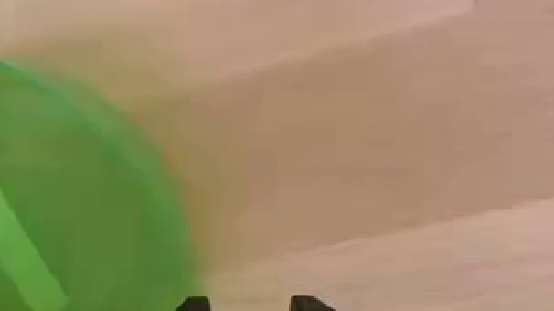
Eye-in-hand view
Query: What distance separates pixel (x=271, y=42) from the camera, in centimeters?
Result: 14.2 centimeters
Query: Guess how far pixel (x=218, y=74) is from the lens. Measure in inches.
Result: 5.7 inches
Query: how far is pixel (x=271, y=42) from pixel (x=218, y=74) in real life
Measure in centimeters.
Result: 1.4 centimeters
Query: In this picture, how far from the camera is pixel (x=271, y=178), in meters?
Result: 0.150 meters
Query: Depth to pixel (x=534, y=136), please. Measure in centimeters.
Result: 14.6 centimeters
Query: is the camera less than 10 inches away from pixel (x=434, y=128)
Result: yes
